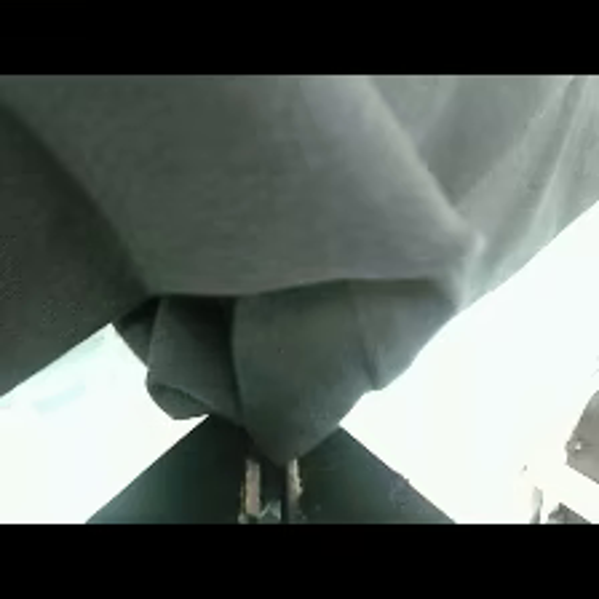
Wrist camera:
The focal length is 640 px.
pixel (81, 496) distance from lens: 190 millimetres
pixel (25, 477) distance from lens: 175 millimetres
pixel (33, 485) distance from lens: 177 millimetres
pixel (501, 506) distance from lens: 482 millimetres
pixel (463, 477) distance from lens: 415 millimetres
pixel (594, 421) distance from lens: 575 millimetres
